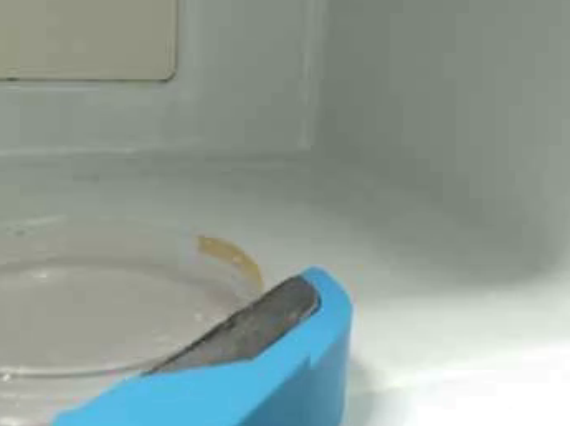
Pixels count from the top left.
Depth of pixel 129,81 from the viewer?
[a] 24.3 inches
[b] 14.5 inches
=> b
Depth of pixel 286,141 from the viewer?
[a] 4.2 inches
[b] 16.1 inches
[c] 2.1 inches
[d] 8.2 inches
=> b
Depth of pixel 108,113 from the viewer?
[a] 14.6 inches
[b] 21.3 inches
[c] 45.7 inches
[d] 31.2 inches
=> a
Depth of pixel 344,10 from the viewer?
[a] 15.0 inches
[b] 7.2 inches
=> a
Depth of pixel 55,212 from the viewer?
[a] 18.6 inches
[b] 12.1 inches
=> b
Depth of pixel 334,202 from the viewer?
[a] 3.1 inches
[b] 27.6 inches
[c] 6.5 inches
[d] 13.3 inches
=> d
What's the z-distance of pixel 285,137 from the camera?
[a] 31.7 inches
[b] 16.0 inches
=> b
